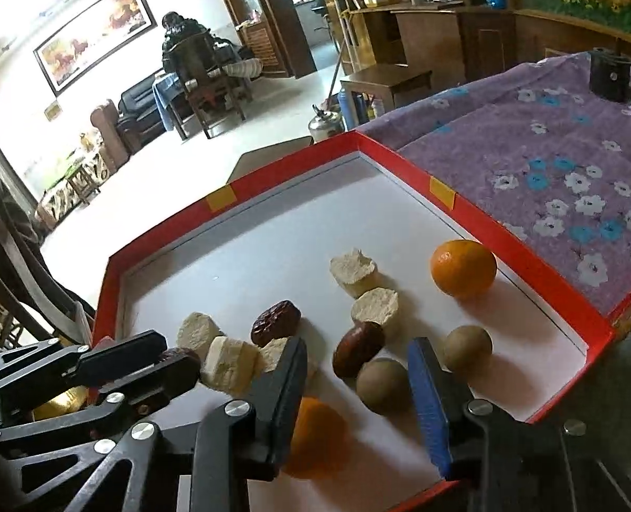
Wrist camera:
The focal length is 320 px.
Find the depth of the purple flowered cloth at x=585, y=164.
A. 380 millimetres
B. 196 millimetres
B.
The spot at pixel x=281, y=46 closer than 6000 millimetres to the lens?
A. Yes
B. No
A.
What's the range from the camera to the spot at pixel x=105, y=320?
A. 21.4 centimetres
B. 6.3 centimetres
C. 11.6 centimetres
A.
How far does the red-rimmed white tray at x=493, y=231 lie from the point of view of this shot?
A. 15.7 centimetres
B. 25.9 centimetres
A.
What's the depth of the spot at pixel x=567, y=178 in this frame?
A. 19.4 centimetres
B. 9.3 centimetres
A.
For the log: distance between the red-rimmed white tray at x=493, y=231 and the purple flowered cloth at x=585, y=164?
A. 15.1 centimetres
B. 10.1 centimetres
A.
